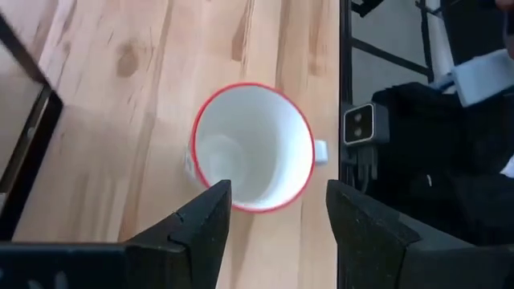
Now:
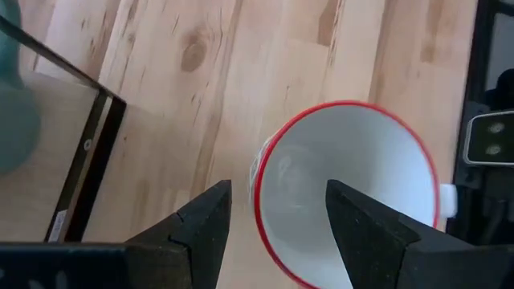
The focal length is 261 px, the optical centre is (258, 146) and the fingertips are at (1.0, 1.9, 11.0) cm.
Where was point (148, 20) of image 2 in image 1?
[83, 33]
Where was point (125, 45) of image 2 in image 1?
[60, 53]
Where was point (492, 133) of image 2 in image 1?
[356, 121]
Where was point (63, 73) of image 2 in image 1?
[9, 64]
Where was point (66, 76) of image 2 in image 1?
[9, 68]
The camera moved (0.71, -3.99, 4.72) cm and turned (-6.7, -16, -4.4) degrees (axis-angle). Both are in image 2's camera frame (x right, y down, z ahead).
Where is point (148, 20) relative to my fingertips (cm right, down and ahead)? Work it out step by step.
In image 1: (83, 33)
Lens distortion: small
Without the rotation = (83, 33) rotated by (6.7, 16, 4.4) degrees = (176, 2)
Parallax in x = 176 − 148 = 28 px
Pixels from centre = 176 − 258 = -82 px
Depth = (focal length × move right − pixels from centre × move ahead) / parallax = (261 × 0.71 − (-82) × 4.72) / 28 = (185.31 − (-387.04)) / 28 = 572.35 / 28 = 20.4 cm
Right of the camera ≈ -8.7 cm
Down from the camera ≈ -10.0 cm
From the fingertips = (right, down, depth) − fingertips = (-8.7, -10.0, 20.4) − (1.0, 1.9, 11.0) = (-9.7, -11.9, 9.4) cm
Between the fingers? no
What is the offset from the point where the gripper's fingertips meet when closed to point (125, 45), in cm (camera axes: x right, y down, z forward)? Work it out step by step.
In image 1: (60, 53)
Lens distortion: small
Without the rotation = (60, 53) rotated by (6.7, 16, 4.4) degrees = (158, 23)
Parallax in x = 158 − 125 = 33 px
Pixels from centre = 158 − 258 = -100 px
Depth = (focal length × move right − pixels from centre × move ahead) / parallax = (261 × 0.71 − (-100) × 4.72) / 33 = (185.31 − (-472)) / 33 = 657.31 / 33 = 19.9 cm
Right of the camera ≈ -10.3 cm
Down from the camera ≈ -7.8 cm
From the fingertips = (right, down, depth) − fingertips = (-10.3, -7.8, 19.9) − (1.0, 1.9, 11.0) = (-11.3, -9.7, 8.9) cm
Between the fingers? no
